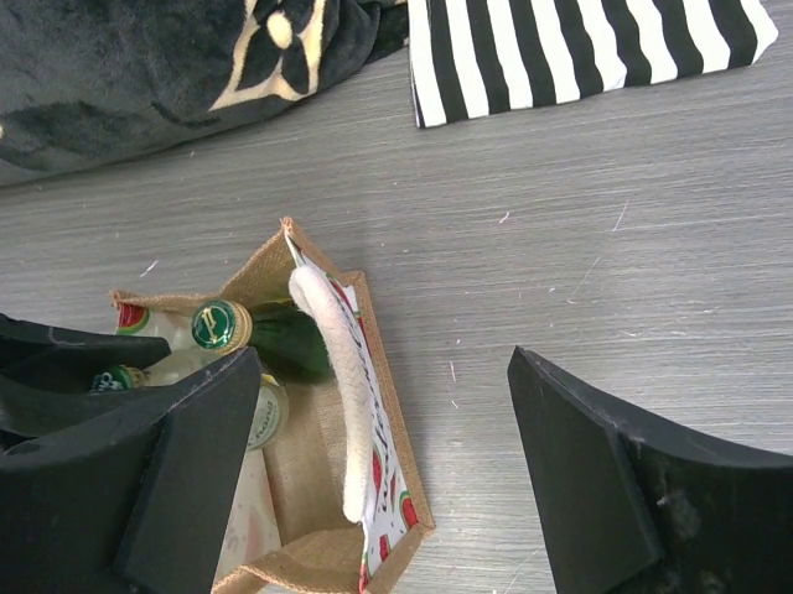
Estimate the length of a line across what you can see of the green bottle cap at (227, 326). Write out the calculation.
Physical size ≈ 2.9 cm
Opposite edges: (192, 326), (252, 326)
Apparent size = 252 - 192 = 60 px
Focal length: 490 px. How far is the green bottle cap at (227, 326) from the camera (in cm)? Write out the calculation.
Depth = focal length · physical size / apparent size = 490 · 2.9 / 60 = 23.7 cm
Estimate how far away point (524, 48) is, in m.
0.42
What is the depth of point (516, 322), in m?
0.40
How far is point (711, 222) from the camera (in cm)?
37.7
